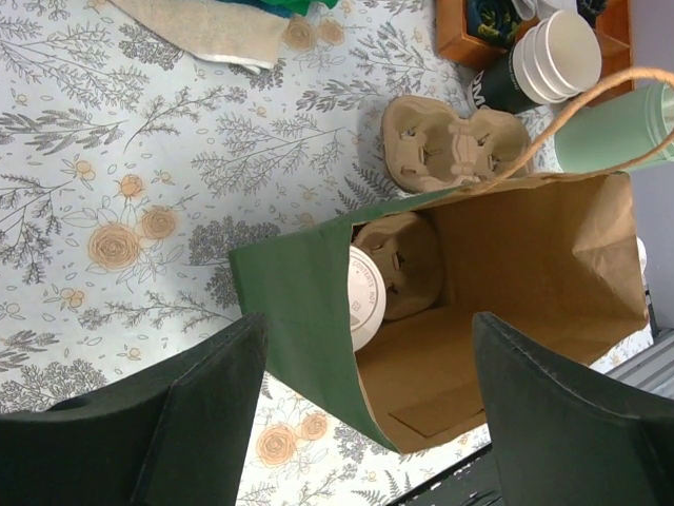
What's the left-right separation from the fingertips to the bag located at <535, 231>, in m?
right by 0.131
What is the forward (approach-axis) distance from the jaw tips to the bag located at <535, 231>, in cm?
17.4
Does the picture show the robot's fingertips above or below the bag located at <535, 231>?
below
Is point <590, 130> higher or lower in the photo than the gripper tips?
higher
